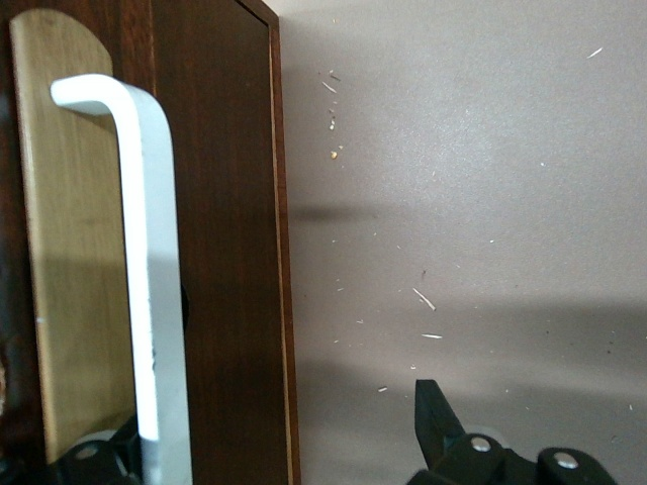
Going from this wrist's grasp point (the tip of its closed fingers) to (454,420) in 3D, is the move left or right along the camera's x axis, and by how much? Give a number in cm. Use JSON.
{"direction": "right", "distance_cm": 4.9}

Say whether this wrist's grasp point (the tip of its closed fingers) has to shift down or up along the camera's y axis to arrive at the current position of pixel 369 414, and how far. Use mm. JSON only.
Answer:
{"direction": "down", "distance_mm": 46}

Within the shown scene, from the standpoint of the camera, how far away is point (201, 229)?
0.189 metres

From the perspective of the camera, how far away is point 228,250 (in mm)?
207

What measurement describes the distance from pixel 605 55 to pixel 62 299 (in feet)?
0.808

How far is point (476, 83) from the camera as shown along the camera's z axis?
0.209 meters

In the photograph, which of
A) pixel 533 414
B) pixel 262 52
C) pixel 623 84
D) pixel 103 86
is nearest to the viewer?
pixel 103 86

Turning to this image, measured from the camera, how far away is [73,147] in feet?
0.384

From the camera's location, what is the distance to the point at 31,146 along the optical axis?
0.108 m

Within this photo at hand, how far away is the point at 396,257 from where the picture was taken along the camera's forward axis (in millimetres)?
236

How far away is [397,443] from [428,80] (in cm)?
21.9

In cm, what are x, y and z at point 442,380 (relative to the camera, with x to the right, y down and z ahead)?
(6.8, 7.9, 23.1)

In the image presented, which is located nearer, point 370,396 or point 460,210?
point 460,210

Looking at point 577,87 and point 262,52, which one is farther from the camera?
point 262,52

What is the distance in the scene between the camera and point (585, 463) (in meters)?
0.094

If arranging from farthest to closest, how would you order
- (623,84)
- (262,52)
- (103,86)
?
(262,52), (623,84), (103,86)

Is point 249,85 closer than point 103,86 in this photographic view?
No

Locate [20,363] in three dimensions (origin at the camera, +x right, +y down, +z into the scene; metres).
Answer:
(-0.085, 0.032, 0.108)

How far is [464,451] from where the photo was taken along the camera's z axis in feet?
0.338

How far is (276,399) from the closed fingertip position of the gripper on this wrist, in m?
0.096

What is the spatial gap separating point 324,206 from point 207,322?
104mm

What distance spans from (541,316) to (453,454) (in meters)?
0.132

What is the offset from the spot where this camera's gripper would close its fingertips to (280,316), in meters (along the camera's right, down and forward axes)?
(-0.020, -0.017, 0.091)

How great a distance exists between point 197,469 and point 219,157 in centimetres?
15.1

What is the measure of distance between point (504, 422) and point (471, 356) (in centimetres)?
4.1

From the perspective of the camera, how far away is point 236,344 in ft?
0.696

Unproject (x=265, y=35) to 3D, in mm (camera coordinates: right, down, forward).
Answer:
(-38, -130, 240)
